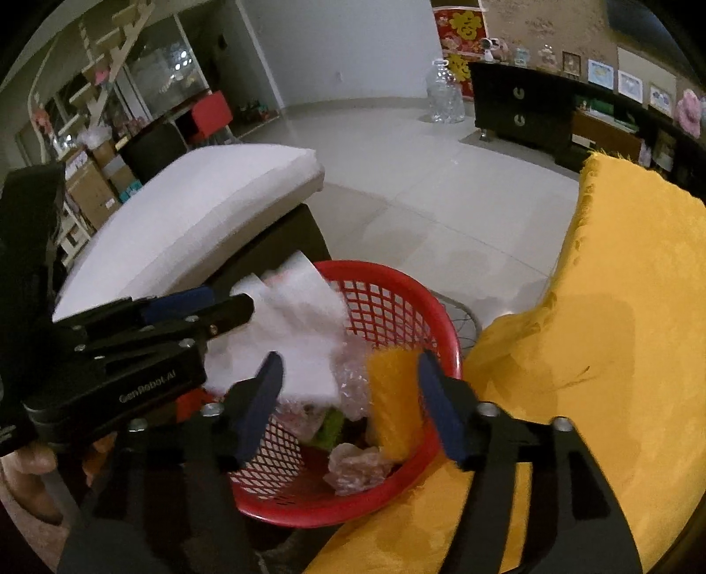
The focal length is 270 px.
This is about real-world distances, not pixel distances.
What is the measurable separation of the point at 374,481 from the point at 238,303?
0.17 m

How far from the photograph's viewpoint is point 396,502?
11.8 cm

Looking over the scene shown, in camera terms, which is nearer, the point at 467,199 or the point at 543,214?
the point at 543,214

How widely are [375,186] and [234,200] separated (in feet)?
2.65

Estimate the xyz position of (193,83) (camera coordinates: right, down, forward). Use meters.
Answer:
(-1.867, -2.473, 2.111)

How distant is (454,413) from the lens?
7.6 centimetres

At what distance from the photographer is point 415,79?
1.54 metres

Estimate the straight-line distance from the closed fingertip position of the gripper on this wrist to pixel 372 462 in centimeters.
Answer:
10.9

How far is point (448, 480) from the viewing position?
117 millimetres

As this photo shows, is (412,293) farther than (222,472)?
Yes

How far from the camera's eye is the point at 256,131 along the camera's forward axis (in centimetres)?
270.2

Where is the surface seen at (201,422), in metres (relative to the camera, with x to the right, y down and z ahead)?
(-0.044, 0.038, 0.064)

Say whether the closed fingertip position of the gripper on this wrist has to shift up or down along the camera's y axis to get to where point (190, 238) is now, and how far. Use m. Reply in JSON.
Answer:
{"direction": "up", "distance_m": 0.115}

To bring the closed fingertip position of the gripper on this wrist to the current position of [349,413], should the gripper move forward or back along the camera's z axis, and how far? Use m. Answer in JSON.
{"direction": "forward", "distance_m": 0.092}

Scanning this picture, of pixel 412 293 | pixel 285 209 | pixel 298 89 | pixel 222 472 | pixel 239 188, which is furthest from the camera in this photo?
pixel 298 89

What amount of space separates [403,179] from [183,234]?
93.6 cm

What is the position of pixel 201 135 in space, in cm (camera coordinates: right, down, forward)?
(-117.7, -123.1, 165.8)

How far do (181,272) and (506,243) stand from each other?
0.81m

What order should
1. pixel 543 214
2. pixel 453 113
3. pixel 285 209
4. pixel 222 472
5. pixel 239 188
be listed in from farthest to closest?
1. pixel 453 113
2. pixel 543 214
3. pixel 285 209
4. pixel 239 188
5. pixel 222 472

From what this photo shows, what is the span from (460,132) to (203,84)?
289.1 centimetres

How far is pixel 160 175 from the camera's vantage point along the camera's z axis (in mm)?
704

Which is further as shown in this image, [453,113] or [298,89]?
[298,89]

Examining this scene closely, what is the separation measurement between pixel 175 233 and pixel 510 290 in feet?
2.41

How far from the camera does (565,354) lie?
5.40 inches

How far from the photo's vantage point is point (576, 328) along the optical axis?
144mm

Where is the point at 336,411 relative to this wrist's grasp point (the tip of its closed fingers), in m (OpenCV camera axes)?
(-0.016, 0.088, 0.134)

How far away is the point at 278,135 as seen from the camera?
7.189 ft
